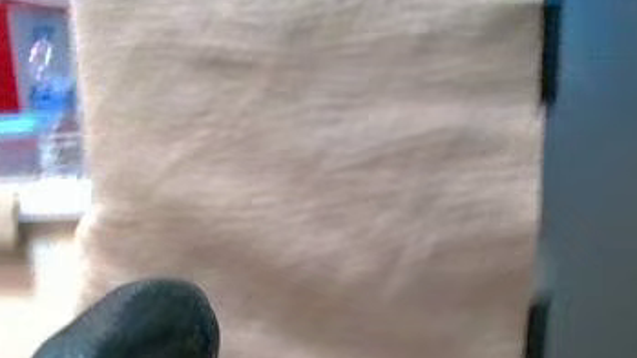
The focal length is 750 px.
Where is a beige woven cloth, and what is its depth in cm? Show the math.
Location: (305, 26)
Opposite edges: (91, 163), (541, 144)
Size in the image = √((541 − 91)² + (163 − 144)²) = 450 px
Actual size ≈ 31.3 cm
Distance = focal length × actual size ÷ size in the image = 750 × 31.3 ÷ 450 = 52.2 cm
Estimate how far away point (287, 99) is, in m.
0.507
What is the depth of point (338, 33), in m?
0.498
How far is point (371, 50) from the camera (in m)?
0.499
